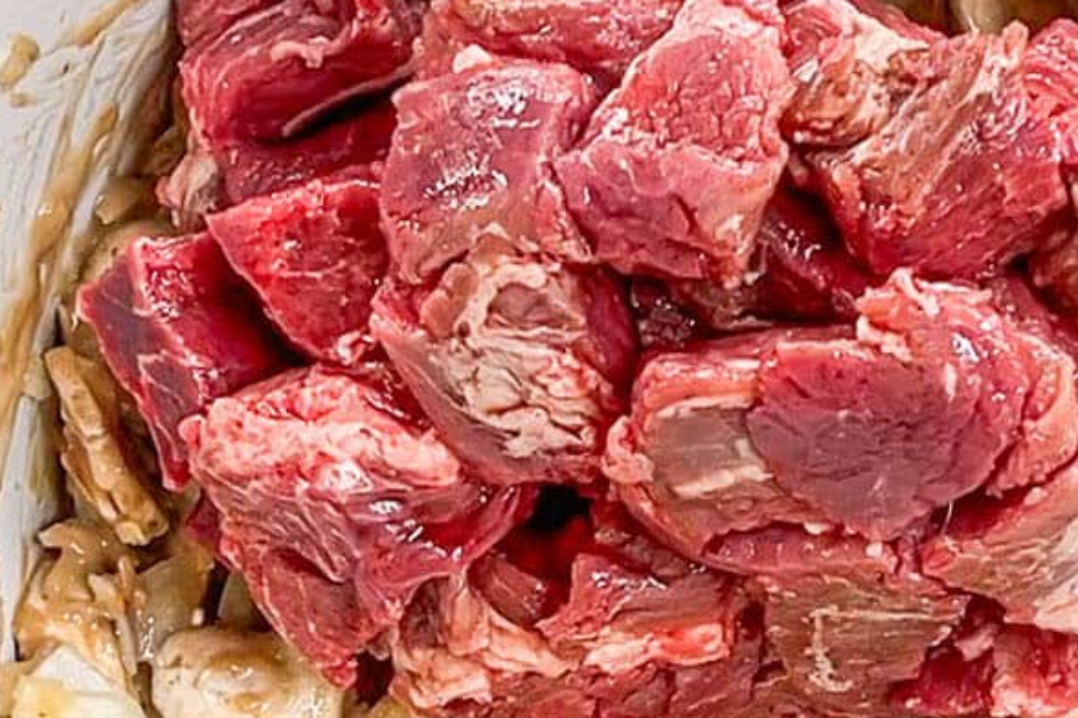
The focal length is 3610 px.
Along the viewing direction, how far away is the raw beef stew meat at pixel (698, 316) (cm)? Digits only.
50.1
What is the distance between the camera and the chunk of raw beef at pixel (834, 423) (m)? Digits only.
0.479
